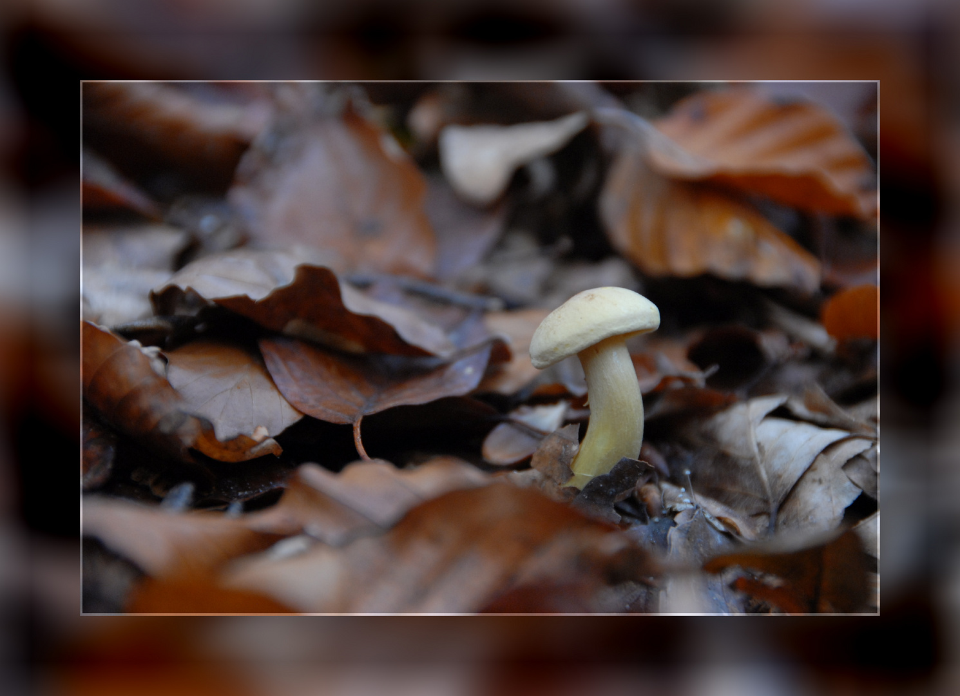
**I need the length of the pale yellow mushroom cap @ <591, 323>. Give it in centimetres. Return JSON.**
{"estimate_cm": 3}

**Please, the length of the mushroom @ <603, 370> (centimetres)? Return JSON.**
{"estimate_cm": 5}

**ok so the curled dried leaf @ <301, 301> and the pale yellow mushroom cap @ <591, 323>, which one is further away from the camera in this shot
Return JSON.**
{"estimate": "curled dried leaf"}

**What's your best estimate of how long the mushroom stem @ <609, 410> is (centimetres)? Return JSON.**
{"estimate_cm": 4}

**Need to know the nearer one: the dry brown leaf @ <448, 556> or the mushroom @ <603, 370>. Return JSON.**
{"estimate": "dry brown leaf"}

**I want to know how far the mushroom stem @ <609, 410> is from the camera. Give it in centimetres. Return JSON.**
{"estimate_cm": 17}

